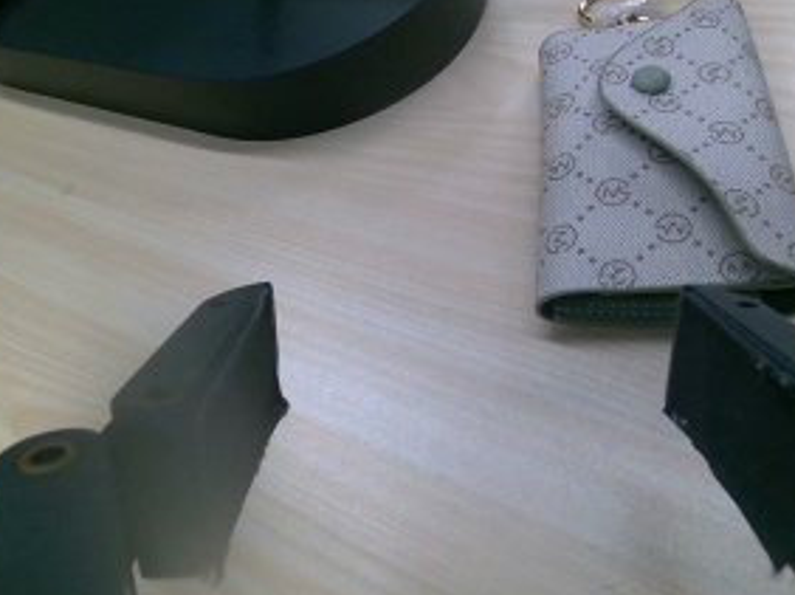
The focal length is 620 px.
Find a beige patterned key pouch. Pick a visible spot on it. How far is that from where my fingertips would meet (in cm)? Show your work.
Where the fingertips would meet: at (467, 320), depth ≈ 11.2 cm
Beige patterned key pouch: at (672, 204), depth ≈ 15.1 cm
Ahead = object depth − fingertip depth = 15.1 − 11.2 = 3.9 cm
Right of the fingertips ≈ 5.4 cm
Down from the fingertips ≈ -2.6 cm
Total distance = √(ahead² + right² + down²) = √(3.9² + 5.4² + (-2.6)²) = 7.2 cm
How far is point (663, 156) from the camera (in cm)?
15.7
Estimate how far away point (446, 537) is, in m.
0.142
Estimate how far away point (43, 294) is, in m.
0.215
